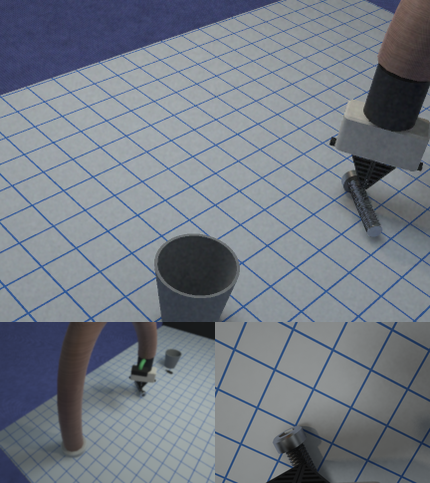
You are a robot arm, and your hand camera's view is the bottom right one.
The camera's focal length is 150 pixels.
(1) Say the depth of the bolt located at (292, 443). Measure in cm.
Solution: Close to 13.4cm.
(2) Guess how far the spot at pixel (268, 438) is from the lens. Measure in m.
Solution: Its depth is about 0.164m.
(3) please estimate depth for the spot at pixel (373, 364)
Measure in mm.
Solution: Depth: 156mm.
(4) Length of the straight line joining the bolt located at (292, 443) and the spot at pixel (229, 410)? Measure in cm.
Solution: Approximately 8.2cm.
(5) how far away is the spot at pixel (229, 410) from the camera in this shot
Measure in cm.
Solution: Approximately 15.9cm.
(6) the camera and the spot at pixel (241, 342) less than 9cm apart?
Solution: nope
